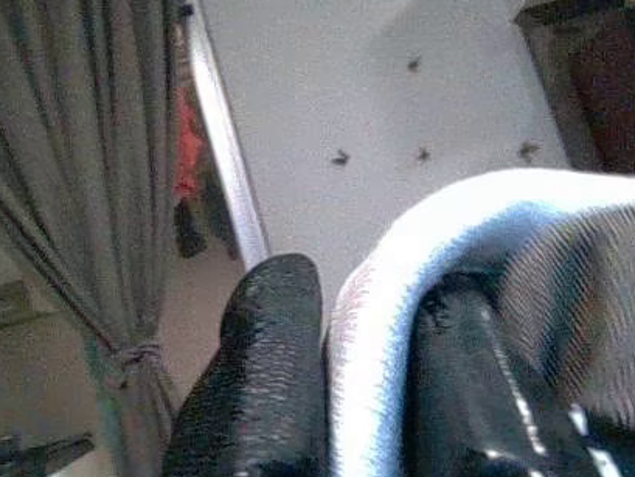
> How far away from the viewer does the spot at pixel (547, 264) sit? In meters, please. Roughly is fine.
0.09 meters
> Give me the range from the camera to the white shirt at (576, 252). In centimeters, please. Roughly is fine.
9 centimeters
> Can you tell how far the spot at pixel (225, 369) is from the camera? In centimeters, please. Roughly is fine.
7 centimeters
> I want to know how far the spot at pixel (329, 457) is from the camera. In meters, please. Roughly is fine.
0.07 meters
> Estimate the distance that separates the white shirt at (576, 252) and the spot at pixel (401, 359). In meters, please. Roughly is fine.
0.03 meters
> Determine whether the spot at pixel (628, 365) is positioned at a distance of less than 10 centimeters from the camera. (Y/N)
Y
